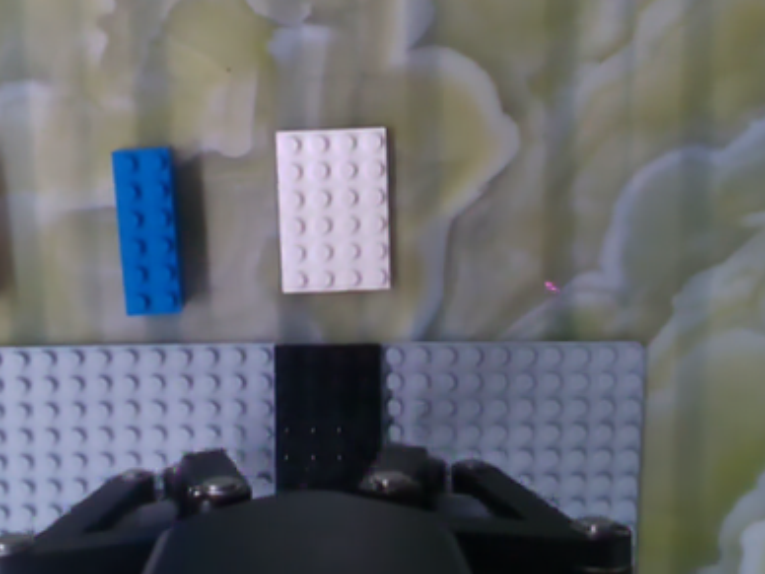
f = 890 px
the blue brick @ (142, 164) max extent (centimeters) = 4.7
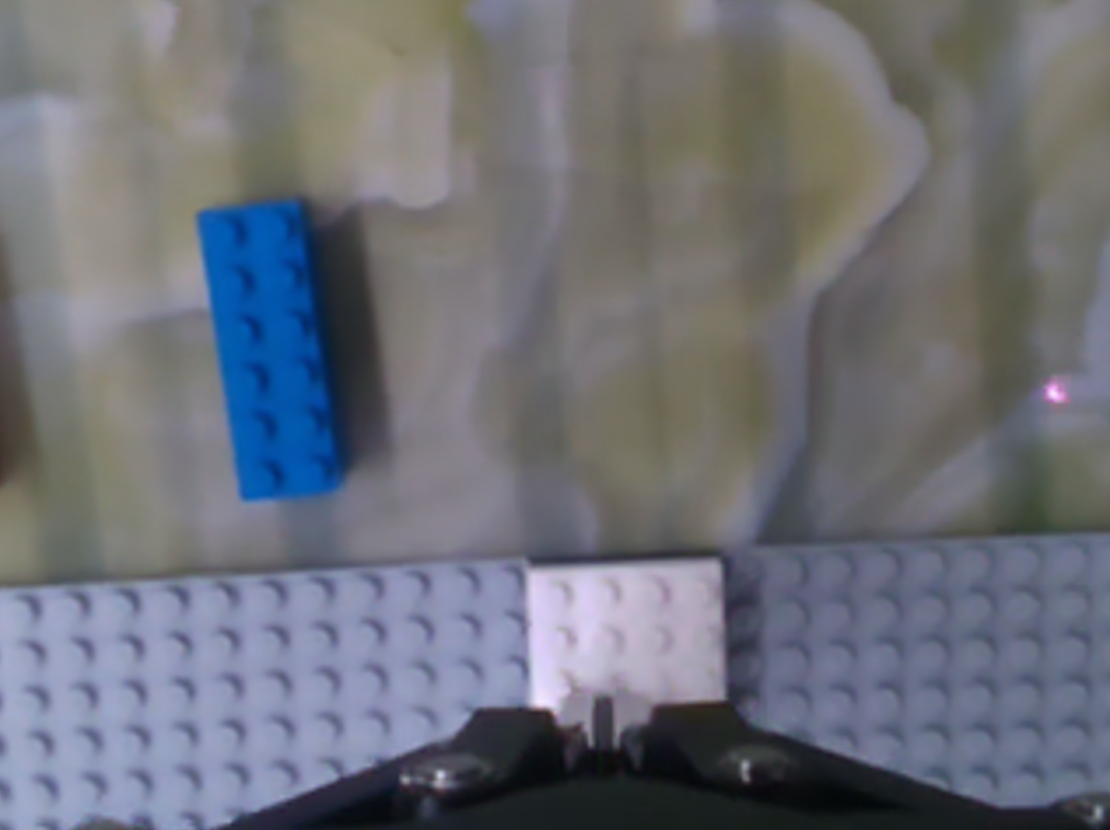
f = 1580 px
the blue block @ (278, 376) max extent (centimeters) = 4.7
